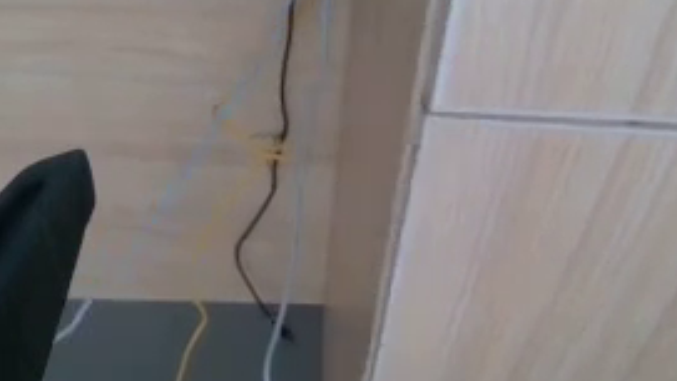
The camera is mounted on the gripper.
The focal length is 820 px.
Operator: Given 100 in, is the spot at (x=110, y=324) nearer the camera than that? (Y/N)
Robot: Y
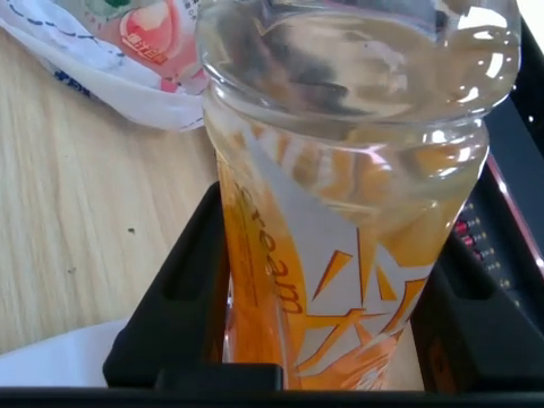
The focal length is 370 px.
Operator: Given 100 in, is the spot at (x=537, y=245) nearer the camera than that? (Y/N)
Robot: Y
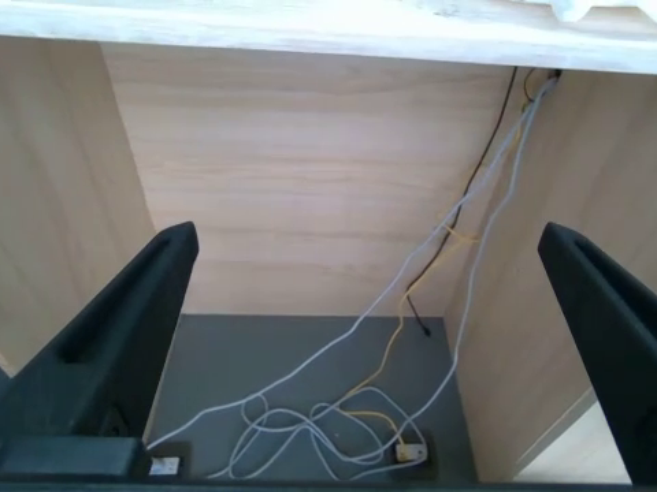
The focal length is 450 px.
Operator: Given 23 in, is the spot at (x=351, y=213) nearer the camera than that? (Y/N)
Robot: N
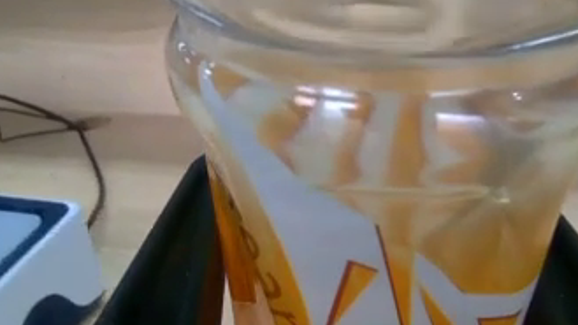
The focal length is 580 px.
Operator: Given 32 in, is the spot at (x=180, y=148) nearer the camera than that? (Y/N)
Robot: Y
